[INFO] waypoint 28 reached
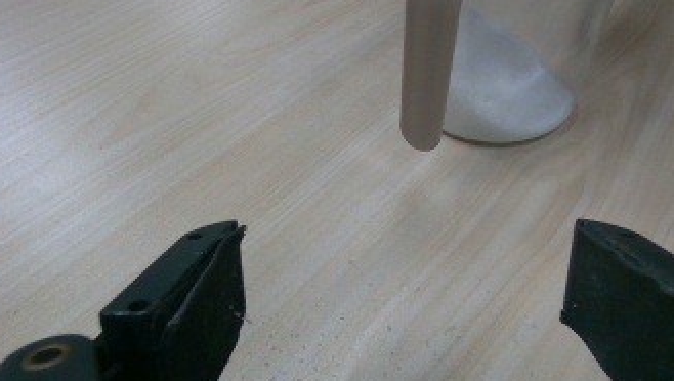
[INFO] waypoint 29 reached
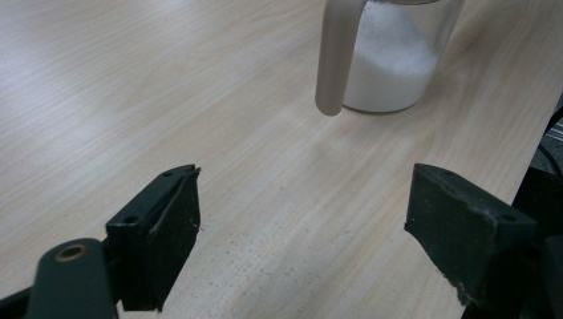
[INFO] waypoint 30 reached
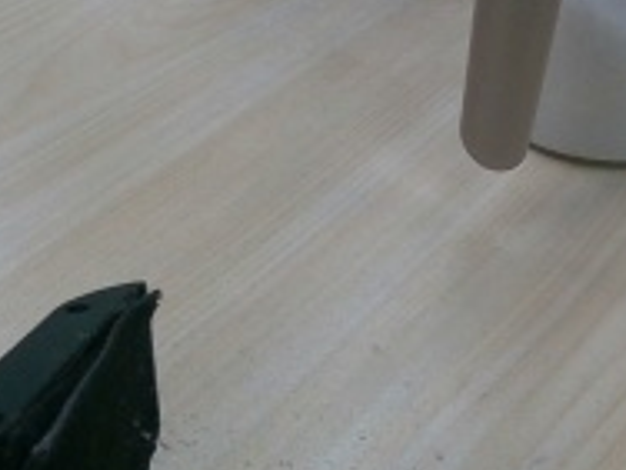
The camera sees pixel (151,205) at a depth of twenty centimetres.
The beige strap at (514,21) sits fourteen centimetres from the camera.
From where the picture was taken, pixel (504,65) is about fifteen centimetres away.
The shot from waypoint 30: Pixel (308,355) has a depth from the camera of seventeen centimetres.
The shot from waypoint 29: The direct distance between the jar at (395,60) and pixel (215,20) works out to twenty centimetres.
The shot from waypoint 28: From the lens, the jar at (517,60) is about seventeen centimetres away.
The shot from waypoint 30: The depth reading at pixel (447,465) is fourteen centimetres.
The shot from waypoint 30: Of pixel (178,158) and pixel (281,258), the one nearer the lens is pixel (281,258).
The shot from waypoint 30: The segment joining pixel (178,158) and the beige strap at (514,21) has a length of eleven centimetres.
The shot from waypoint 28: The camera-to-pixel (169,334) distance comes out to seven centimetres.
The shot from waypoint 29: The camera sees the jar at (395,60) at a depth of seventeen centimetres.
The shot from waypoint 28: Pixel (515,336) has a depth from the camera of fourteen centimetres.
